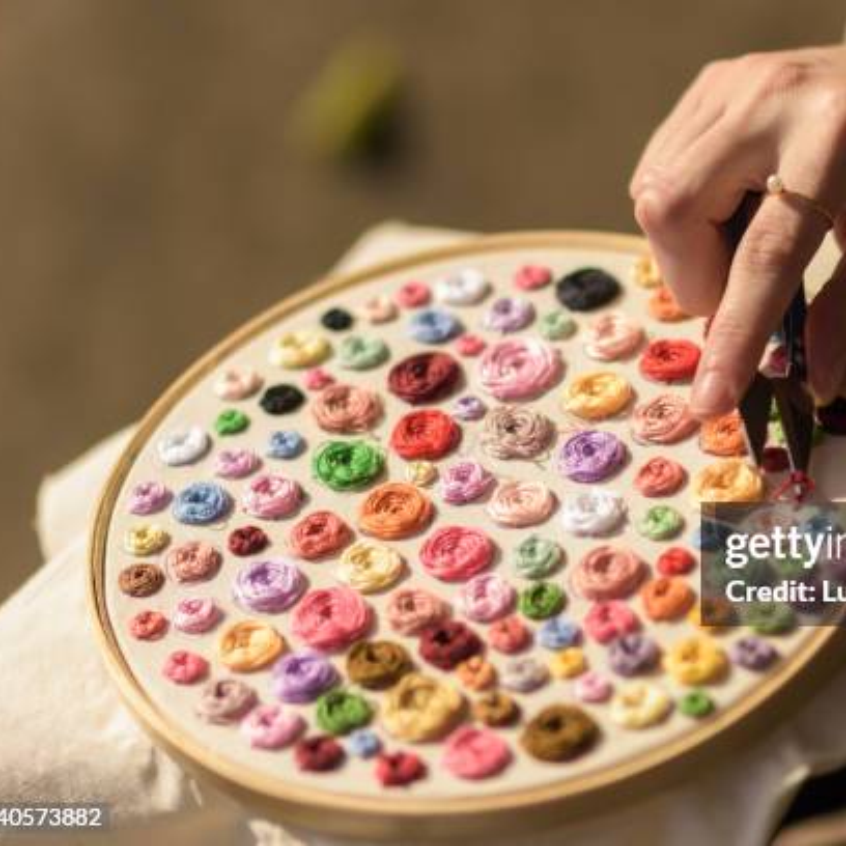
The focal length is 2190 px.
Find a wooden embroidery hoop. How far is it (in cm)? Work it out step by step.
Pixel: (455, 809)
Endpoints: (94, 573), (803, 697)
Size in pixels = sqrt((803 - 94)**2 + (697 - 573)**2) = 720 px
Actual size ~ 19.2 cm
Distance = focal length * actual size / size in pixels = 2190 * 19.2 / 720 = 58.4 cm
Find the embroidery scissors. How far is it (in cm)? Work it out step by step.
Pixel: (782, 395)
Endpoints: (762, 465), (799, 291)
Size in pixels = sqrt((799 - 762)**2 + (465 - 291)**2) = 178 px
Actual size ~ 5.2 cm
Distance = focal length * actual size / size in pixels = 2190 * 5.2 / 178 = 64.0 cm
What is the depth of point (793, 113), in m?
0.650
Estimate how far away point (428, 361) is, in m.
0.689
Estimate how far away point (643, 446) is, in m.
0.654
